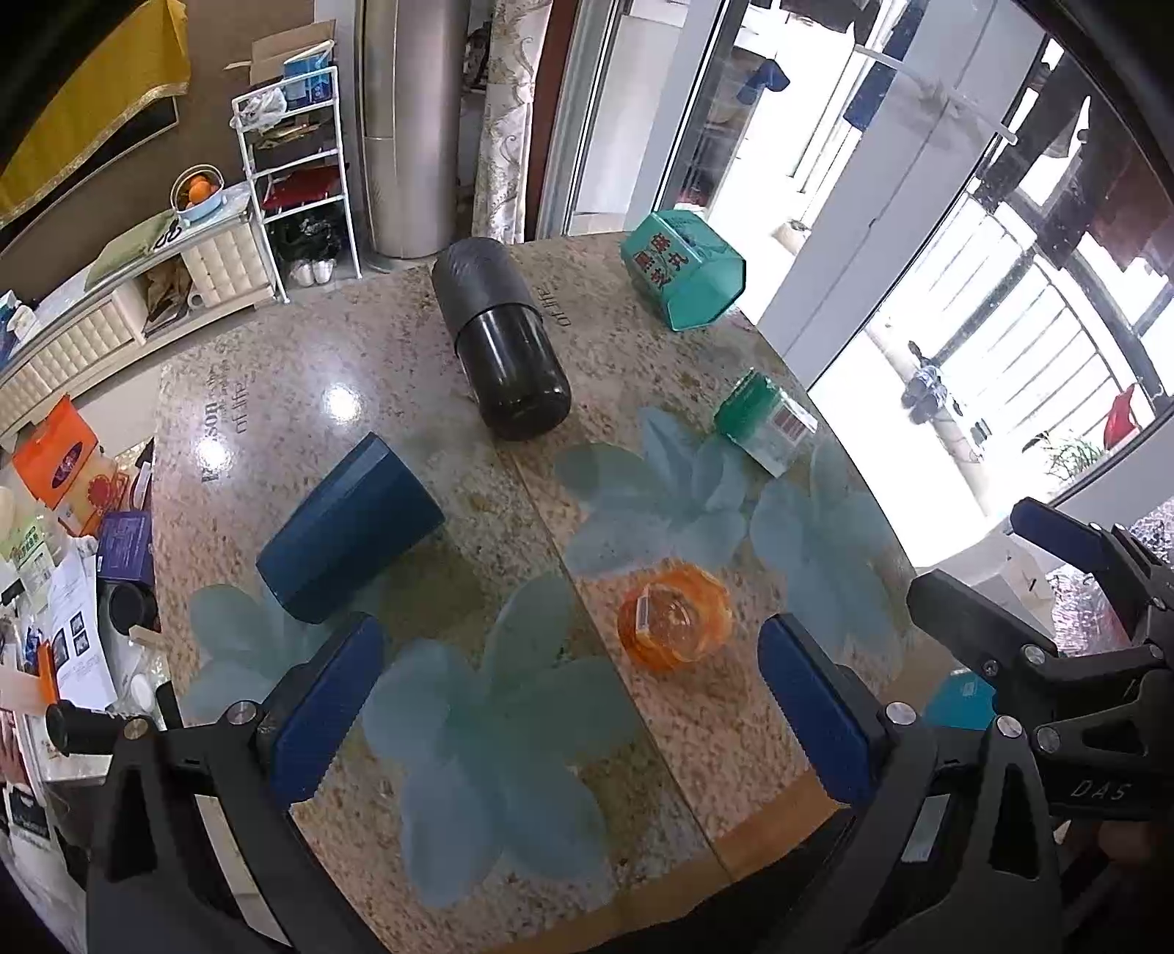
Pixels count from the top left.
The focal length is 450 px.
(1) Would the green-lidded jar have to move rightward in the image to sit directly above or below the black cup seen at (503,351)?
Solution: no
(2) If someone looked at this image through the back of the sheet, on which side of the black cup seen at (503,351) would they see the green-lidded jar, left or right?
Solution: left
